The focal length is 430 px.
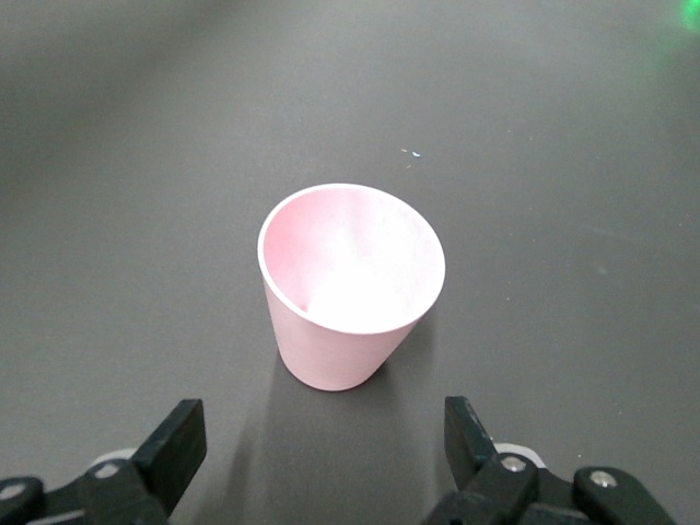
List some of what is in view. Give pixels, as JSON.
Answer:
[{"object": "cup", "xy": [350, 286]}]

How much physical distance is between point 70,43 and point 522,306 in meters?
0.431

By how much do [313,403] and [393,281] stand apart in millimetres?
72

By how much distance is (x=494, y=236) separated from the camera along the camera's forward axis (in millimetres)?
303

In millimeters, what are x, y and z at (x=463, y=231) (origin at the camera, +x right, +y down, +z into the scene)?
(78, -26, 302)

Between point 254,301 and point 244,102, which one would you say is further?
point 244,102

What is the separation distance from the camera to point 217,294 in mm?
238

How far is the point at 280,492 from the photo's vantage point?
18.2 cm

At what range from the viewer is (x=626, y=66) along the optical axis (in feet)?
1.756

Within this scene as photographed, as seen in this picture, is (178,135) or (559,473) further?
(178,135)

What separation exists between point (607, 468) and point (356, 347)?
0.085m

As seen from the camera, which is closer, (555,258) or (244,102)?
(555,258)

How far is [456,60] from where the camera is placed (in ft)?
1.536

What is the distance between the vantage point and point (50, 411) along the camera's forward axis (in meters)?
0.187

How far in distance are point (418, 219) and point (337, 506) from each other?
0.424 feet

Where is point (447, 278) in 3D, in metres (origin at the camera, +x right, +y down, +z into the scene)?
(0.061, 0.007, 0.273)

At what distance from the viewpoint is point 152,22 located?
415 mm

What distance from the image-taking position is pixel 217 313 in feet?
0.757
